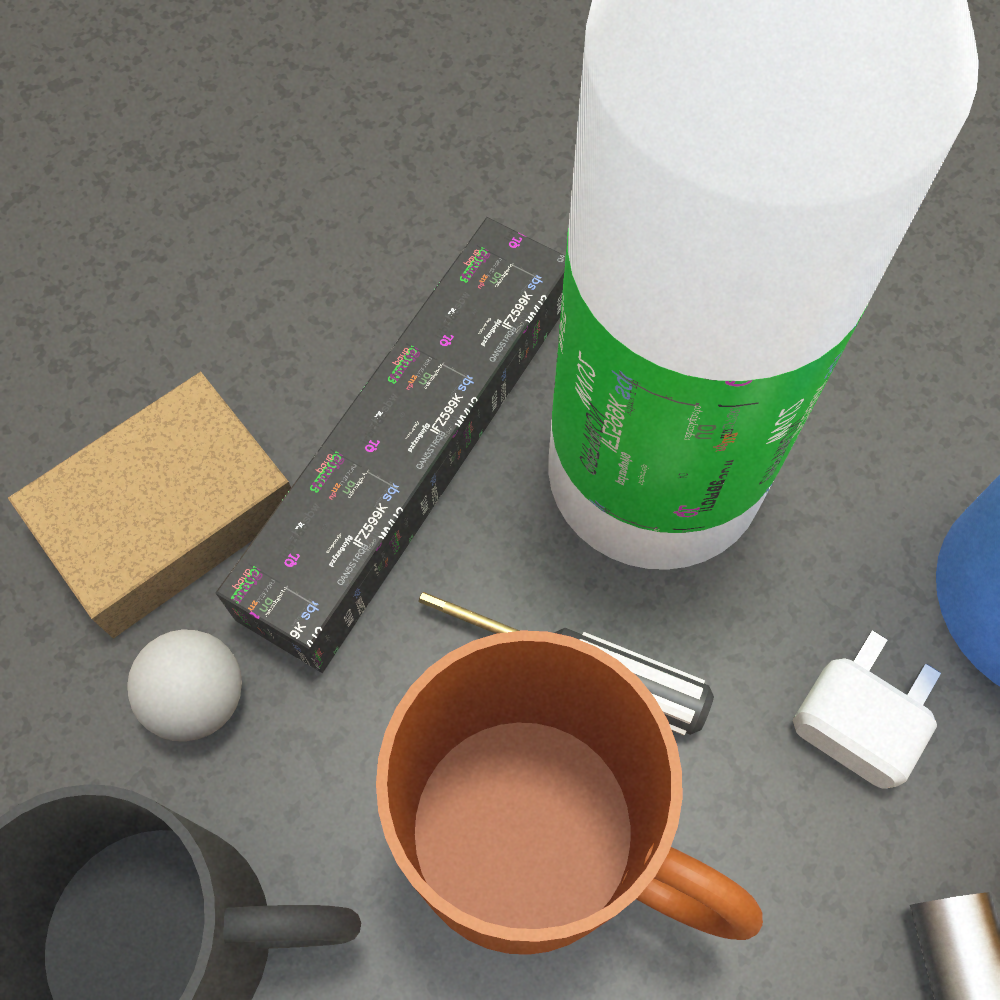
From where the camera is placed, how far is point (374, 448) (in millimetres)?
445

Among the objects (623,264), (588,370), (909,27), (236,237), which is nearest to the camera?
(909,27)

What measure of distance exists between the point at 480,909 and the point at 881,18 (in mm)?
309

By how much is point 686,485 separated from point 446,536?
0.387 ft

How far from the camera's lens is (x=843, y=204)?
25.1 centimetres

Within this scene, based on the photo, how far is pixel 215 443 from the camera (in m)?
0.455

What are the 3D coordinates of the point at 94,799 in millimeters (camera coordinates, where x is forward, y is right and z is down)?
(355, -122, 90)

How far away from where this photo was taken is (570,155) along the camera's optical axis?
1.775 feet

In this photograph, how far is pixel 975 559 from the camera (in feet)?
1.387

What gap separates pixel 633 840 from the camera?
0.410 meters

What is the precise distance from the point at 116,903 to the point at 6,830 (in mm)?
80

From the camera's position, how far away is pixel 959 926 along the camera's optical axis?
15.31 inches

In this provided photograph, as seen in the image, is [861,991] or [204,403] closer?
[861,991]

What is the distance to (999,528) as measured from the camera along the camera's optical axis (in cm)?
40.3

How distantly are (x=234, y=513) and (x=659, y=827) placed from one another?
202 mm

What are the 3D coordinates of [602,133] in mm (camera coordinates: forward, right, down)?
(267, 23, -83)

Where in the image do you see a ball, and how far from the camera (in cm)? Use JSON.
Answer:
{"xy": [184, 685], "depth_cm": 40.7}

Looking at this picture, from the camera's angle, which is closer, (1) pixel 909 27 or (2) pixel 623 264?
(1) pixel 909 27

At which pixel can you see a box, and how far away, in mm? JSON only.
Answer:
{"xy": [153, 504], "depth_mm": 445}
